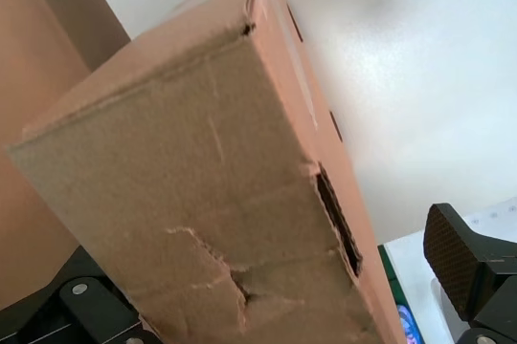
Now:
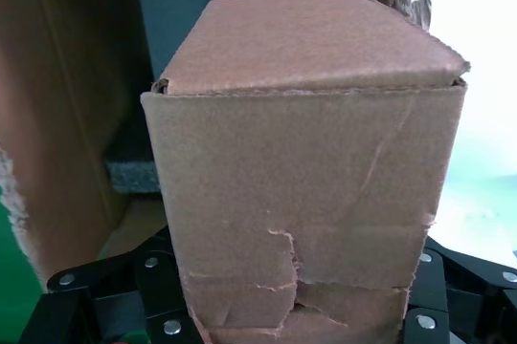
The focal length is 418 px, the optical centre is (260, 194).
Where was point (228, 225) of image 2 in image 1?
moved
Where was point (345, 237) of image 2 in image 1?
moved
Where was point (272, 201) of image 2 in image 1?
moved
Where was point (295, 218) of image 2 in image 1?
moved
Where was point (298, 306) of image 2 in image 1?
moved
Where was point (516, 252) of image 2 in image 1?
out of view
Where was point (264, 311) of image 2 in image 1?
moved
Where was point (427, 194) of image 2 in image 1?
on the gripper
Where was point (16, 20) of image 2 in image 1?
out of view
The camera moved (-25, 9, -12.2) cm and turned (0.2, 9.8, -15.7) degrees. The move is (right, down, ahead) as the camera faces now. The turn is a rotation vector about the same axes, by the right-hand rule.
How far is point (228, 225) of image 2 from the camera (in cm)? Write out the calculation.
In image 1: it moved, so can't triangulate
Depth: about 8.6 cm
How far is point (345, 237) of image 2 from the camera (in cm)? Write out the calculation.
In image 1: it moved, so can't triangulate
Depth: about 8.7 cm
